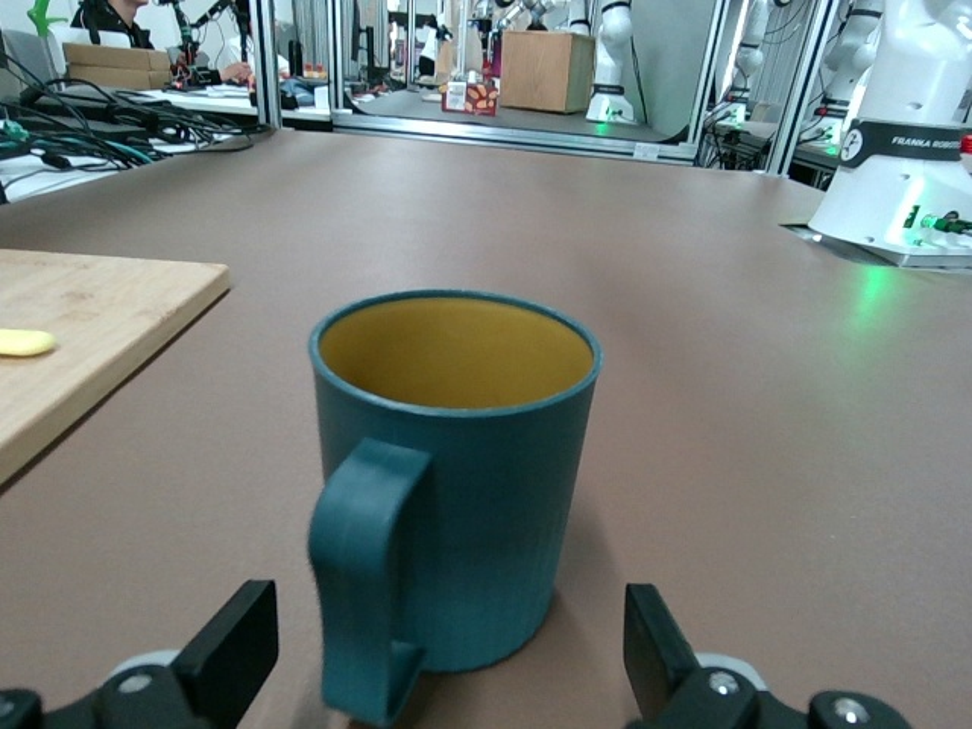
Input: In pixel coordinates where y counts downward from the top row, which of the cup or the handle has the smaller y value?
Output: The cup.
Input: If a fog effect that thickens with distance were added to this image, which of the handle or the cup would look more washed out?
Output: The cup.
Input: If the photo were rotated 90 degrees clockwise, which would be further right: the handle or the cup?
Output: The cup.
